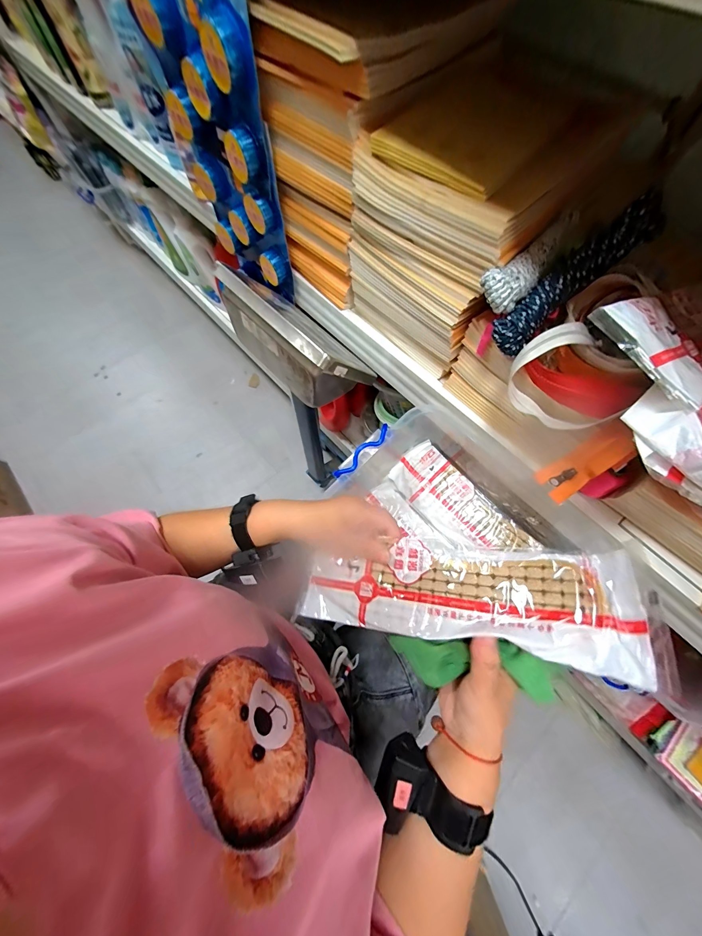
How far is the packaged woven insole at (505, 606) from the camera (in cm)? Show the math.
Edges: (314, 559), (655, 634)
Actual size ≈ 32.6 cm
Size in the image = √((655 − 314)² + (634 − 559)²) = 349 px
Focal length ≈ 320 px
Depth = focal length × actual size ÷ size in the image = 320 × 32.6 ÷ 349 = 29.9 cm
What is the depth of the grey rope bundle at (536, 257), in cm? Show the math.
Edges: (486, 302), (579, 214)
Actual size ≈ 12.7 cm
Size in the image = √((579 − 486)² + (302 − 214)²) = 128 px
Depth = focal length × actual size ÷ size in the image = 320 × 12.7 ÷ 128 = 31.8 cm
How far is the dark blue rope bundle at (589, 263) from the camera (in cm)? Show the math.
Edges: (494, 342), (661, 199)
Actual size ≈ 20.4 cm
Size in the image = √((661 − 494)² + (342 − 199)²) = 220 px
Depth = focal length × actual size ÷ size in the image = 320 × 20.4 ÷ 220 = 29.7 cm
